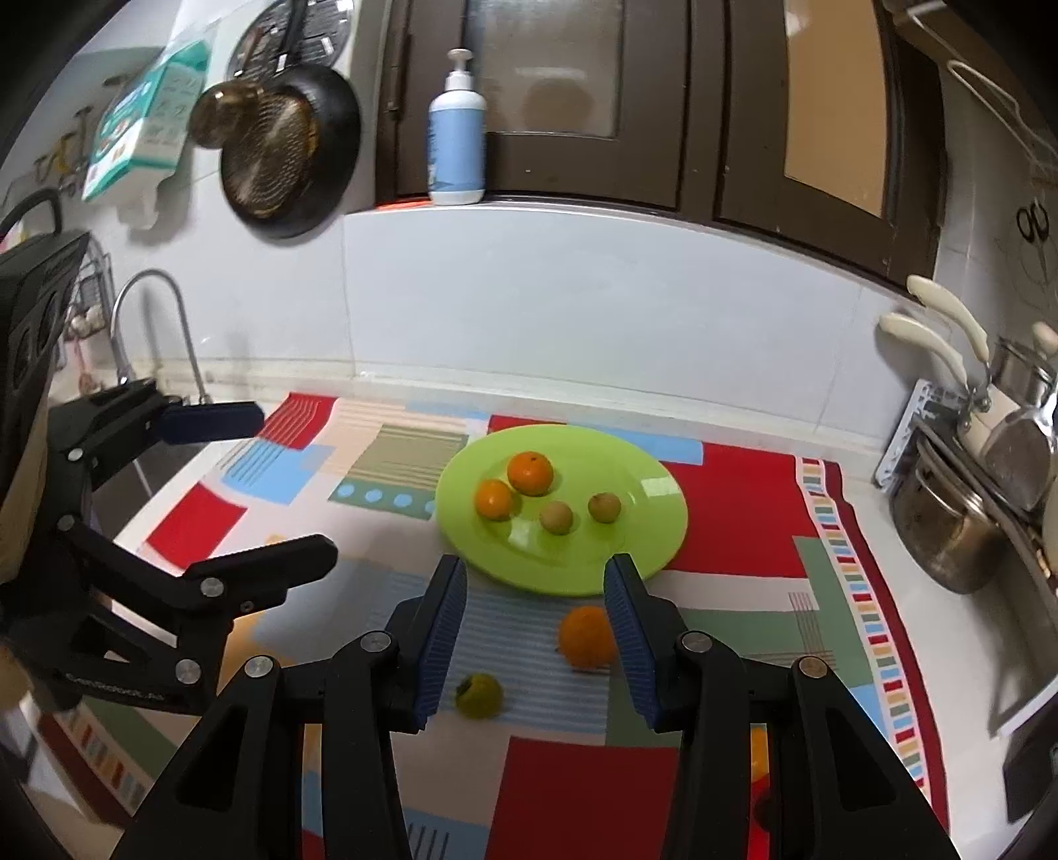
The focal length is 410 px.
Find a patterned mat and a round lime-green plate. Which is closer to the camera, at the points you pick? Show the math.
Patterned mat: at (569, 781), depth ≈ 17.1 cm
Round lime-green plate: at (652, 536), depth ≈ 31.6 cm
Comparison: 17.1 < 31.6
Closer: patterned mat
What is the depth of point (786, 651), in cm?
23.7
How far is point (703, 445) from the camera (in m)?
0.430
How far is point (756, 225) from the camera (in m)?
0.357
